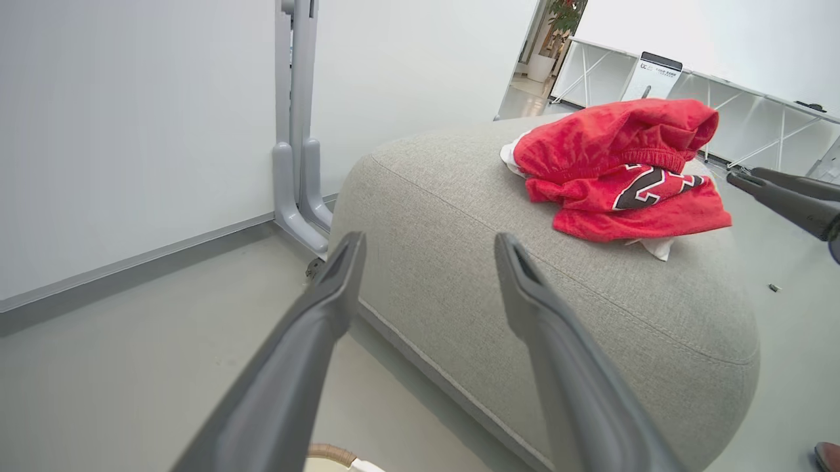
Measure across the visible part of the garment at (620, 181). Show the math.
Real size ≈ 14.2 cm
Edge pixels: (611, 103), (628, 239)
Size in the image = √((628 - 611)² + (239 - 103)²) = 137 px
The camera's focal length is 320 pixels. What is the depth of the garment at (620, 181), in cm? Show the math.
Depth = focal length × real size / size in the image = 320 × 14.2 / 137 = 33.2 cm
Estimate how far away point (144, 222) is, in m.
0.494
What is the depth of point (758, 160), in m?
2.514
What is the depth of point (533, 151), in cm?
36.9
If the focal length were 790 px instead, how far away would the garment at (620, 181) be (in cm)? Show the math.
Depth = focal length × real size / size in the image = 790 × 14.2 / 137 = 81.9 cm
